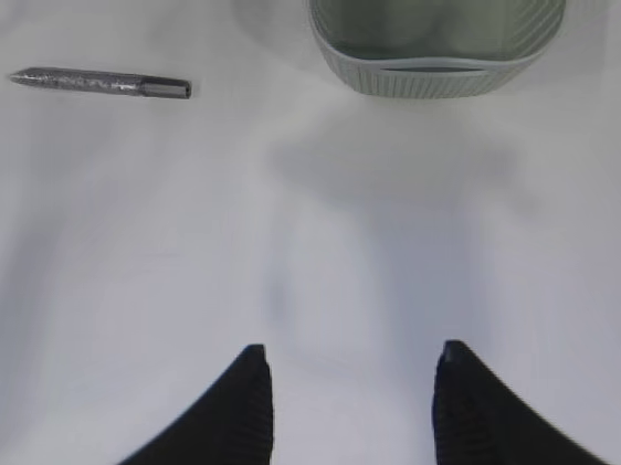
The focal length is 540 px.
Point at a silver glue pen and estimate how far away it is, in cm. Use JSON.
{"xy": [100, 82], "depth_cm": 39.5}
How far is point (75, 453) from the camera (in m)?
0.381
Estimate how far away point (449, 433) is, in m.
0.105
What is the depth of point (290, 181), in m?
0.395
